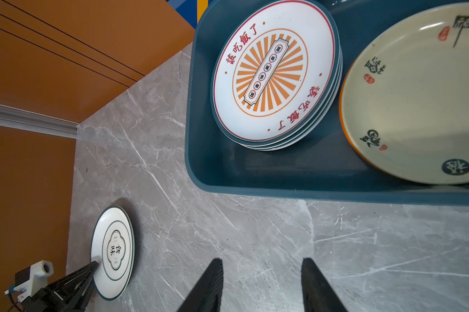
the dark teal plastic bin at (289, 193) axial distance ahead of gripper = 7.9 cm
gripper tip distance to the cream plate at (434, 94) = 21.6 cm
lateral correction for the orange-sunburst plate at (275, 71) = right
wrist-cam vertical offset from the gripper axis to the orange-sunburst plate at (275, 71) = up 7.5 cm
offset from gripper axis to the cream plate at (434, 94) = right 16.7 cm, up 6.0 cm
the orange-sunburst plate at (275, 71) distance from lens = 23.9 cm
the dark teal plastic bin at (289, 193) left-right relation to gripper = right
